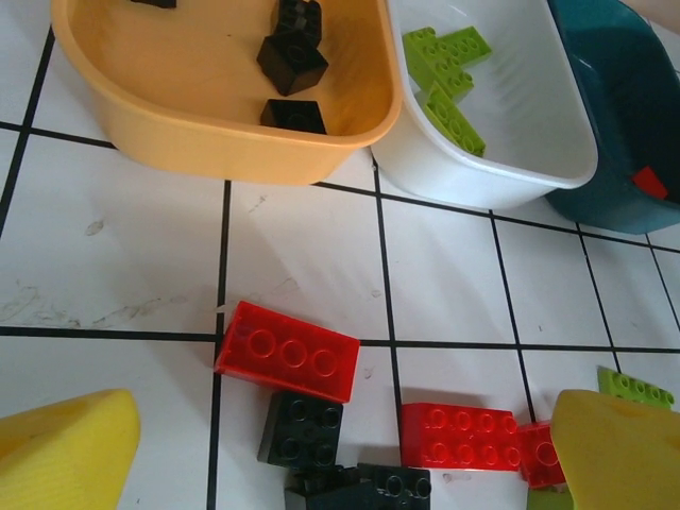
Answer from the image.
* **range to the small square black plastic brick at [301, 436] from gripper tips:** 107 mm.
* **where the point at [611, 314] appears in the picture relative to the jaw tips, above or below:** Above.
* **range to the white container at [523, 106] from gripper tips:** 341 mm.
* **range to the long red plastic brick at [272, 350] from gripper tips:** 107 mm.
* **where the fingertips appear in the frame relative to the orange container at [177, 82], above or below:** Below.
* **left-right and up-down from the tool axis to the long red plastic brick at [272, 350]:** 32 mm to the left, 53 mm down.
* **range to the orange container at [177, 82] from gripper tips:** 228 mm.
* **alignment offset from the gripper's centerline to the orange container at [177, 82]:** 98 mm to the left, 55 mm up.
